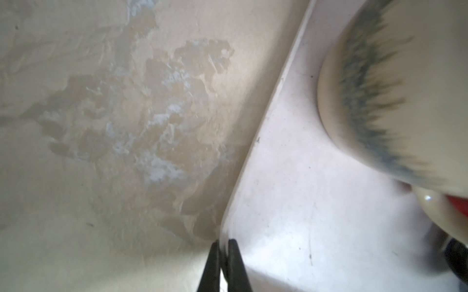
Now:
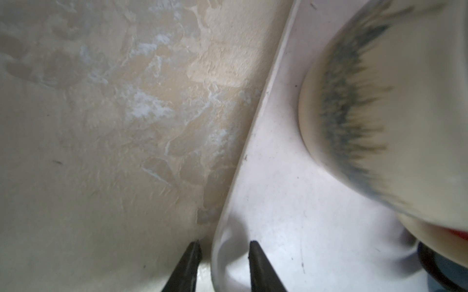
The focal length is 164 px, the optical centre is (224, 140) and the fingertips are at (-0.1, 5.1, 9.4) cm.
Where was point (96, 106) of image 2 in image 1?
[120, 174]
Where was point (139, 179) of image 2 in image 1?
[157, 237]
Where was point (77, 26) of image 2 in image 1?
[103, 106]
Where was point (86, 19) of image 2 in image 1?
[110, 99]
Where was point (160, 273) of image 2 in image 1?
out of view
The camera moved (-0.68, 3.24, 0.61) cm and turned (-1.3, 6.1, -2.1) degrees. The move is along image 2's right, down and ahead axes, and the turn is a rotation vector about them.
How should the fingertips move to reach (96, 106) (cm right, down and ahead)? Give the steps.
In image 1: (120, 174)
Lens distortion: small
Corrected for the turn = (120, 174) rotated by (1.3, -6.1, 2.1) degrees = (93, 168)
Shift in y = 168 - 106 = 62 px
Pixels from centre = 168 - 140 = 28 px
Depth = (focal length · move down - pixels from centre · move ahead) / shift = (164 · 3.24 - 28 · 0.61) / 62 = (531.36 - 17.08) / 62 = 514.28 / 62 = 8.3 cm
Right of the camera = (x - centre x) · depth / focal length = (96 - 224) · 8.3 / 164 = -6.5 cm
Down from the camera = (y - centre y) · depth / focal length = (106 - 140) · 8.3 / 164 = -1.7 cm
Offset = (right, down, depth) - fingertips = (-6.5, -1.7, 8.3) - (-0.1, 5.1, 9.4) = (-6.4, -6.8, -1.1) cm
Would the fingertips close on that exact spot? no
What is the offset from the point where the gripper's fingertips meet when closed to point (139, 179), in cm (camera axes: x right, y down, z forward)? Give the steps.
In image 1: (157, 237)
Lens distortion: small
Corrected for the turn = (157, 237) rotated by (1.3, -6.1, 2.1) degrees = (133, 234)
Shift in y = 234 - 179 = 55 px
Pixels from centre = 234 - 140 = 94 px
Depth = (focal length · move down - pixels from centre · move ahead) / shift = (164 · 3.24 - 94 · 0.61) / 55 = (531.36 - 57.34) / 55 = 474.02 / 55 = 8.6 cm
Right of the camera ≈ -4.5 cm
Down from the camera ≈ 1.9 cm
Offset = (right, down, depth) - fingertips = (-4.5, 1.9, 8.6) - (-0.1, 5.1, 9.4) = (-4.4, -3.2, -0.8) cm
Would the fingertips close on that exact spot? no
